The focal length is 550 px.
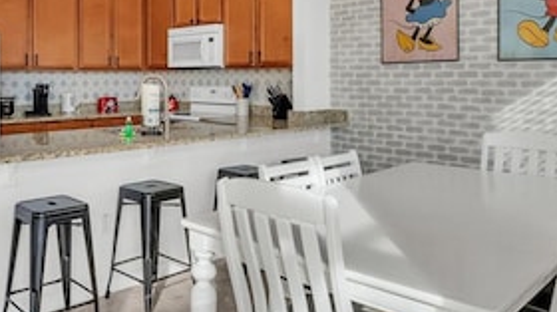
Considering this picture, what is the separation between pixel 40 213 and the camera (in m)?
2.43

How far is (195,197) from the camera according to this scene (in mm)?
3582

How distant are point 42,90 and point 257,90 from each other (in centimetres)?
209

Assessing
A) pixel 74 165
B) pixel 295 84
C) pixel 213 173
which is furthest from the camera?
pixel 295 84

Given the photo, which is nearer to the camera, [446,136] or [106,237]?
[106,237]

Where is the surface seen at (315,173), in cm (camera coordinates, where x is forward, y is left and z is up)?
(242, -14, -7)

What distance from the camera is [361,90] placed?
439 cm

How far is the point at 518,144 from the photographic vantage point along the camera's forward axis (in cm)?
318

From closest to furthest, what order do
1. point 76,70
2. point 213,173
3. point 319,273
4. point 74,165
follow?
point 319,273
point 74,165
point 213,173
point 76,70

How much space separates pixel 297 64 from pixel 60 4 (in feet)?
8.09

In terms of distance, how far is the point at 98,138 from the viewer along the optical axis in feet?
10.2

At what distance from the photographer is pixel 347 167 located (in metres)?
2.82

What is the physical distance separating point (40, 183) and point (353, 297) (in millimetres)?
1878

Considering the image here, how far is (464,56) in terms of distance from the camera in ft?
12.8

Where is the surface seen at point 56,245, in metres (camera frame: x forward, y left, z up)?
(2.93, 1.23, -0.49)

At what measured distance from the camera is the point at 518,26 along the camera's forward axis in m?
3.65

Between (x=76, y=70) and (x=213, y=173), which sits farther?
(x=76, y=70)

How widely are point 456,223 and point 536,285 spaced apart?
47 centimetres

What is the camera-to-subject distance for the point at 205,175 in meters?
3.64

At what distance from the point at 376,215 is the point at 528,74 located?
2063mm

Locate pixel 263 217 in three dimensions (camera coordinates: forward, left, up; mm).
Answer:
(1613, 54, -171)

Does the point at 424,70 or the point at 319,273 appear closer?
the point at 319,273

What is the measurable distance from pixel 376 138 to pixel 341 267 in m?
2.93
